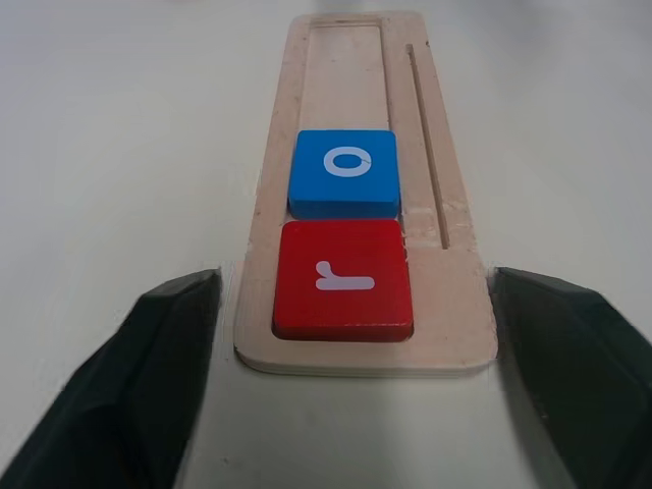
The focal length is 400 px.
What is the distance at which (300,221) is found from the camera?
0.100 meters

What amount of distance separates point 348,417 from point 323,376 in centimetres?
1.0

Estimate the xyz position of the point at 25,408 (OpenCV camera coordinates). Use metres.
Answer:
(-0.068, 0.037, 0.090)

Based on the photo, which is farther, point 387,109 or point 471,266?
point 387,109

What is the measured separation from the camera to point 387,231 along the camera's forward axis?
0.317 ft

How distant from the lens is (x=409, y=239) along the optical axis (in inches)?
3.99

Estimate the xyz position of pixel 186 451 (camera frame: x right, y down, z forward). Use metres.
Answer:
(-0.029, 0.042, 0.081)

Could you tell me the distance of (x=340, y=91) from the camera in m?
0.149

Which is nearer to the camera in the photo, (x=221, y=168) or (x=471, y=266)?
(x=471, y=266)

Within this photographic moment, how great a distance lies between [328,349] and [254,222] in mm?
42

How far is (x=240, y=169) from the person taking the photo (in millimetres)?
134

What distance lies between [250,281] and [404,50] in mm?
119

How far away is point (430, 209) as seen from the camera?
0.354ft

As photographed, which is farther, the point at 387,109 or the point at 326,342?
the point at 387,109

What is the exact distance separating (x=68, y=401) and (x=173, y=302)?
0.023 meters

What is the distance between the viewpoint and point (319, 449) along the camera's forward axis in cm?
8.1

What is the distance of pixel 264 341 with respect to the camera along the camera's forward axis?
8.7 centimetres

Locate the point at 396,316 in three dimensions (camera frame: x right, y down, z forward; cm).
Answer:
(1.5, 1.5, 8.3)

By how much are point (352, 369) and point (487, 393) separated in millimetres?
31

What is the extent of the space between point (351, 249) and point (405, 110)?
0.219ft

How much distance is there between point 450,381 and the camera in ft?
0.291
